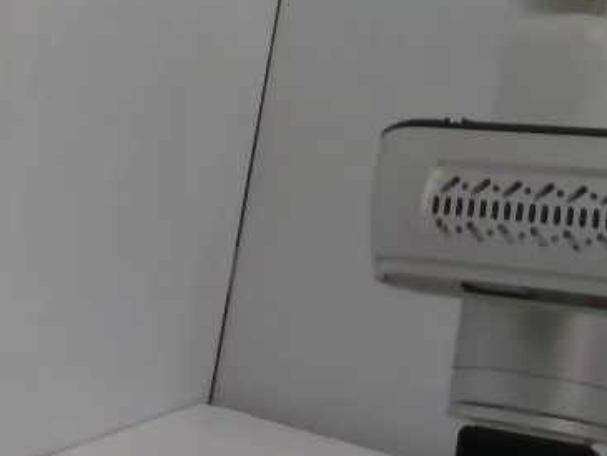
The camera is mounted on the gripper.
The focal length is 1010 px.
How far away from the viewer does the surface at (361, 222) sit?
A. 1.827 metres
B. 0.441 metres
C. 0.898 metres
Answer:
C
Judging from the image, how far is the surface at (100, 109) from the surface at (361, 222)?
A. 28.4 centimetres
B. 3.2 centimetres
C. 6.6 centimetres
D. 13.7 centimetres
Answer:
A
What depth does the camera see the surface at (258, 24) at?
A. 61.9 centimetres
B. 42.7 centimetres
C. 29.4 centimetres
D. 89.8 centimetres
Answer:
D
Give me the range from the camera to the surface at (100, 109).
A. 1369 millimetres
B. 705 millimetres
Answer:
B
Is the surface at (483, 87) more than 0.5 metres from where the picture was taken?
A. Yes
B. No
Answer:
A
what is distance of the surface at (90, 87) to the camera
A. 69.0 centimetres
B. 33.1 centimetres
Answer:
A
